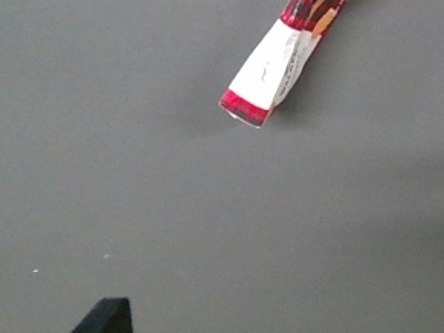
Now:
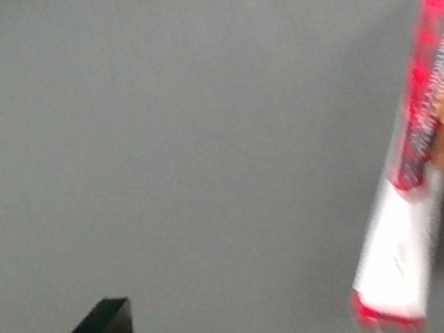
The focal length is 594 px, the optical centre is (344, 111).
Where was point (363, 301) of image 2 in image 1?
[230, 92]
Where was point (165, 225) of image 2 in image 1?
[96, 11]
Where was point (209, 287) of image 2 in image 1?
[112, 71]
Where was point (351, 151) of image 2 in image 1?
[256, 7]
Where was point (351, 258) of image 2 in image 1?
[227, 85]
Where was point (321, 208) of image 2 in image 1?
[219, 40]
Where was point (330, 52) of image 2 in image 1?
out of view
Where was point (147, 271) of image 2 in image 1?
[67, 42]
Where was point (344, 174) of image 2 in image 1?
[245, 22]
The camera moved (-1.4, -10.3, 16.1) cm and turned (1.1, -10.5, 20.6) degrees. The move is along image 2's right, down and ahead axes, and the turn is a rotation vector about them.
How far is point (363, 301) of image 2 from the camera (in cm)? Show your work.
In image 1: (230, 92)
Lens distortion: small
Without the rotation = (230, 92) rotated by (-1.1, 10.5, -20.6) degrees = (341, 125)
Shift in y = 125 - 301 = -176 px
Pixels from centre = 125 - 111 = 14 px
Depth = (focal length * move down - pixels from centre * move ahead) / shift = (594 * (-10.3) - 14 * 16.1) / (-176) = (-6118.2 - 225.4) / (-176) = -6343.6 / (-176) = 36.0 cm
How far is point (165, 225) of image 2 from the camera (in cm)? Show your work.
In image 1: (96, 11)
Lens distortion: small
Without the rotation = (96, 11) rotated by (-1.1, 10.5, -20.6) degrees = (198, 97)
Shift in y = 97 - 225 = -128 px
Pixels from centre = 97 - 111 = -14 px
Depth = (focal length * move down - pixels from centre * move ahead) / shift = (594 * (-10.3) - (-14) * 16.1) / (-128) = (-6118.2 - (-225.4)) / (-128) = -5892.8 / (-128) = 46.0 cm
